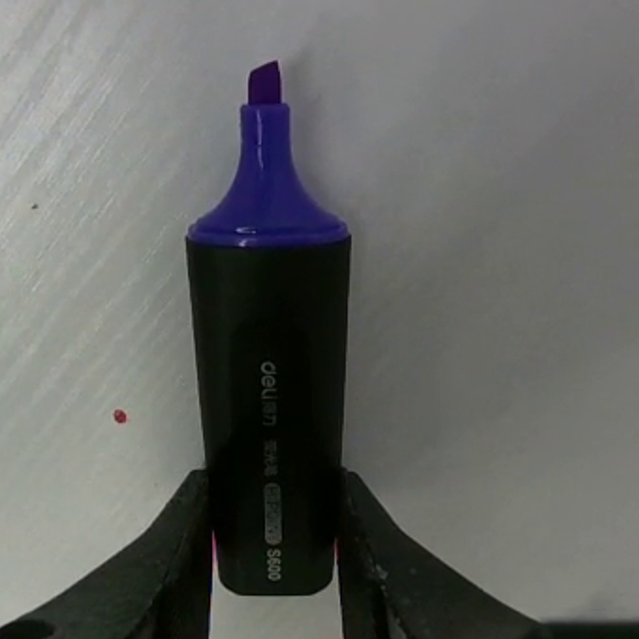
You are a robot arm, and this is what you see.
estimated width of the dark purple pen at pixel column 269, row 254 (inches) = 1.0
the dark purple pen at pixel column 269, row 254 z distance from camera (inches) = 4.6
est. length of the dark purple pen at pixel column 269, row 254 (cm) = 9.6
